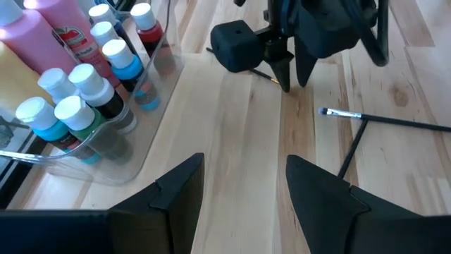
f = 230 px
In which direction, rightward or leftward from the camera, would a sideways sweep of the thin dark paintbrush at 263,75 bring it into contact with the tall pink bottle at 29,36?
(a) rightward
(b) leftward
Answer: (b) leftward
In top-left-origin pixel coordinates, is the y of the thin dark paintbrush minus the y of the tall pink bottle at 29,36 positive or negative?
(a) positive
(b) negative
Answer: (a) positive
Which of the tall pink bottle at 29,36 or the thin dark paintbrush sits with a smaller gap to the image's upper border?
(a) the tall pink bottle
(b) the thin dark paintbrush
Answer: (a) the tall pink bottle
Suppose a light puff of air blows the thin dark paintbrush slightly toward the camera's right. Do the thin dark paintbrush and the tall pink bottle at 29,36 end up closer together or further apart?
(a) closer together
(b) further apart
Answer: (b) further apart
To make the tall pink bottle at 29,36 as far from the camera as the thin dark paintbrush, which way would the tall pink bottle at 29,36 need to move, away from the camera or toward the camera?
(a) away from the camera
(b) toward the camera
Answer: (a) away from the camera
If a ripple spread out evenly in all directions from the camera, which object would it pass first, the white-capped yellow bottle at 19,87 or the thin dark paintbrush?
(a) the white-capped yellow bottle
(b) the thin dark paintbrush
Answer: (a) the white-capped yellow bottle
